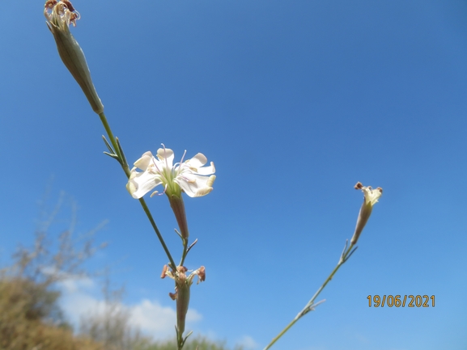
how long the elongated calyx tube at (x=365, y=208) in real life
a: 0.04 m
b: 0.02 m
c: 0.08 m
b
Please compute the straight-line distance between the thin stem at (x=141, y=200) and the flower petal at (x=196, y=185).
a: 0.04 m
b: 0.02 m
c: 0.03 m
b
